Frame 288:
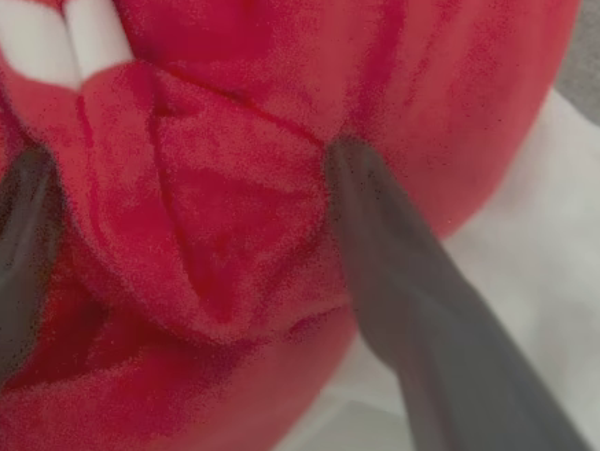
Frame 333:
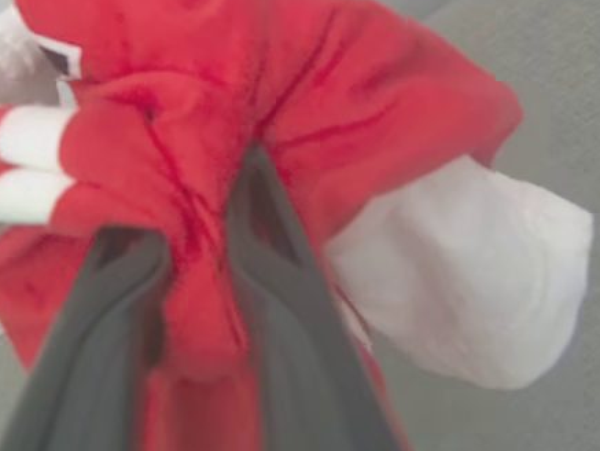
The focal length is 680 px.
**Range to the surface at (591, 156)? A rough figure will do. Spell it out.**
forty-one centimetres

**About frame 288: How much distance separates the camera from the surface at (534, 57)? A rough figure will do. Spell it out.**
eleven centimetres

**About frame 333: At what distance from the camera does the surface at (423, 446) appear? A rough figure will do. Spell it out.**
thirty-seven centimetres

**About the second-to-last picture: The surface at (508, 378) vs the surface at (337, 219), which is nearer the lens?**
the surface at (508, 378)

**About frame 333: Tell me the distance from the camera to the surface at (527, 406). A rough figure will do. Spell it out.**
thirty-six centimetres

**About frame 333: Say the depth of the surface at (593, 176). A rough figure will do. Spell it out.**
forty centimetres

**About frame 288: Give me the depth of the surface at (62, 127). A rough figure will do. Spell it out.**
ten centimetres

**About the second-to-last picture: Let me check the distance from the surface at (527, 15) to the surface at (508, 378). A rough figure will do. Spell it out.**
six centimetres

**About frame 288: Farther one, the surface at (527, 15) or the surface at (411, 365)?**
the surface at (527, 15)

